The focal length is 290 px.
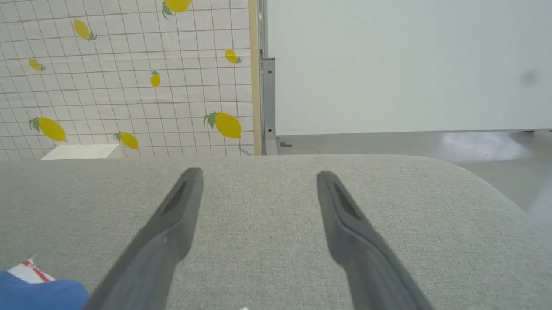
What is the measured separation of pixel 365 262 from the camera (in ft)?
0.243

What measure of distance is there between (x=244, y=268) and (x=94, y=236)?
0.483 feet

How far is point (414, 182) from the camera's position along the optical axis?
35.5 centimetres

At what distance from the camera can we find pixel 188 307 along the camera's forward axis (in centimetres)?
20.1

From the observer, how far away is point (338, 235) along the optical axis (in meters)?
0.084

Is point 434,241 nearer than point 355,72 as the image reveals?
Yes

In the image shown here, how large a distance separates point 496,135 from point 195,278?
1393 millimetres

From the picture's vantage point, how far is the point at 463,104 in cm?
106.0

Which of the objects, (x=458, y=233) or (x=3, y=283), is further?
(x=458, y=233)

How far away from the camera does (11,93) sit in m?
0.811

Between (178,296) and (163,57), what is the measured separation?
0.732 m

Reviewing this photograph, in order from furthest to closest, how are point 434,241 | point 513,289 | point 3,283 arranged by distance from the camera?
point 434,241, point 513,289, point 3,283

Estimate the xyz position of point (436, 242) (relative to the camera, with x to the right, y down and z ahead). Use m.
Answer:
(0.140, 0.076, 0.265)

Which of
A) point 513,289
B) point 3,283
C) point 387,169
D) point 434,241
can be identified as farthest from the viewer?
point 387,169

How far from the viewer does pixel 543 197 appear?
2.801 feet

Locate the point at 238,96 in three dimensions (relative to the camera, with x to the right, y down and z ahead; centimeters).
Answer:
(-11.0, -17.3, 84.7)

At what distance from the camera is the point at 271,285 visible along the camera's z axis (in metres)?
0.218

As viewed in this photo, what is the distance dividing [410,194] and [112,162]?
0.383 metres

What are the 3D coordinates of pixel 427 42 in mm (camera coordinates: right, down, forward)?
(481, -358, 952)

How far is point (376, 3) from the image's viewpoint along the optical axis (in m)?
0.887

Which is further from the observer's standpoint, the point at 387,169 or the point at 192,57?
the point at 192,57

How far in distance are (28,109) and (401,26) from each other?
1.207 meters

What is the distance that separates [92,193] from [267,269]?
0.746ft
